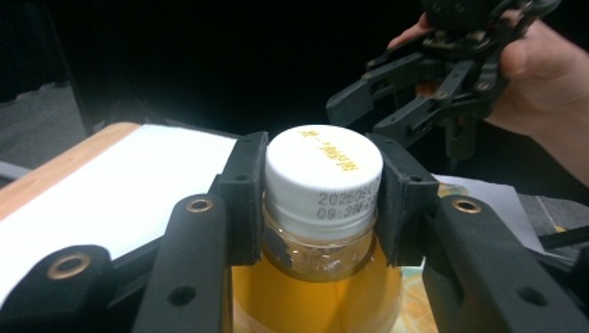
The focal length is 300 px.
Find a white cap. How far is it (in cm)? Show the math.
Pixel: (324, 161)
Opposite edges: (266, 177), (376, 187)
Size in pixels = √((376 - 266)² + (187 - 177)²) = 110 px
True size ≈ 3.1 cm
Distance from the camera = focal length · true size / size in pixels = 300 · 3.1 / 110 = 8.5 cm
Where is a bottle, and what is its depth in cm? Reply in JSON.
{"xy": [321, 285], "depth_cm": 8.7}
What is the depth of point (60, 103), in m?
1.902
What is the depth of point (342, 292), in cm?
8.7
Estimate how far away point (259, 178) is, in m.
0.085
